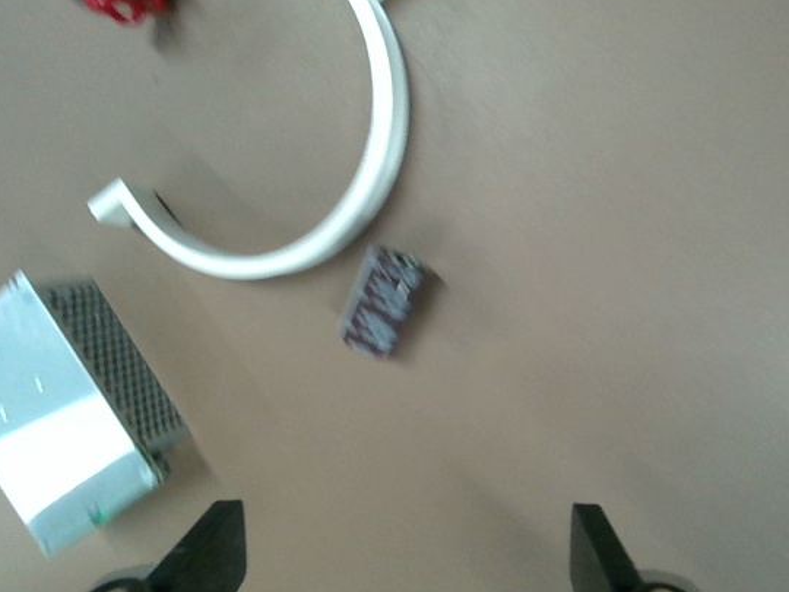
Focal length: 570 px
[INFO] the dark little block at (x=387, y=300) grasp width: 2.9 centimeters
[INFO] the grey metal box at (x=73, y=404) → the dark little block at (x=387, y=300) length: 18.2 centimeters
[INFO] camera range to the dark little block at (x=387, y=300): 26.1 centimeters
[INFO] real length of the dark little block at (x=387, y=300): 4.9 centimeters
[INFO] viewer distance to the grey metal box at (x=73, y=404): 29.7 centimeters
